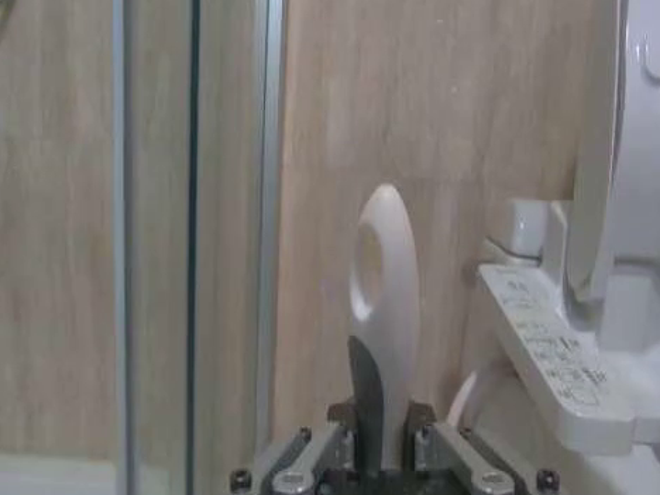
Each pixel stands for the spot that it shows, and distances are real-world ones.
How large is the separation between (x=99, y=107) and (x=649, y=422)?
92.0 cm

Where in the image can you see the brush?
(380, 299)

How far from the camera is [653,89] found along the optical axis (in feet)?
1.51

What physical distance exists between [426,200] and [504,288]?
0.966 ft

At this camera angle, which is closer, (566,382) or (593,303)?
(566,382)

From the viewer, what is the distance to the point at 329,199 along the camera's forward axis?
0.85 m

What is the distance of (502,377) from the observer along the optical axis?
630mm

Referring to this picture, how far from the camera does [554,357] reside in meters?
0.43

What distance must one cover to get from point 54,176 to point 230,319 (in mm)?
392

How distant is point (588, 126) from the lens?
0.53 m

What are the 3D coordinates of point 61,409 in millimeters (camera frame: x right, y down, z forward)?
(-524, 239, 926)

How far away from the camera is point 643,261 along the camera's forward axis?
497mm

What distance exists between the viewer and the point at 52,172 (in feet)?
2.90

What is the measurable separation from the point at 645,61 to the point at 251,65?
58.1 centimetres

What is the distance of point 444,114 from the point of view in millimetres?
827

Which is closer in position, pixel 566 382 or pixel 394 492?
pixel 394 492

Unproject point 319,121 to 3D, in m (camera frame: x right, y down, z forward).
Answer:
(-0.017, -0.168, 0.837)
